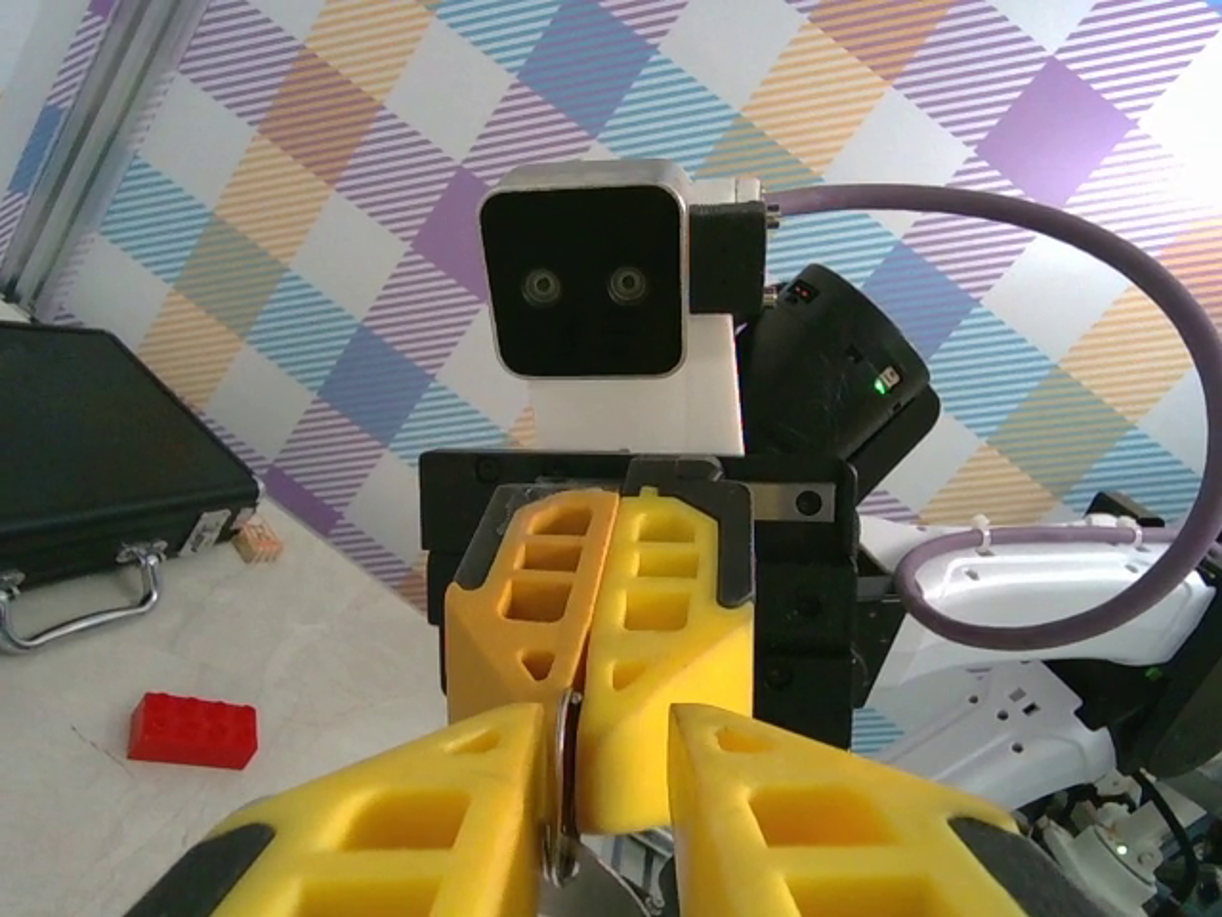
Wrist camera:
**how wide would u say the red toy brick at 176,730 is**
About 3.4 centimetres

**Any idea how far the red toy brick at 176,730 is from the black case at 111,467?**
About 18.1 centimetres

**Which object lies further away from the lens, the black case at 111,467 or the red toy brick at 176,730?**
The black case

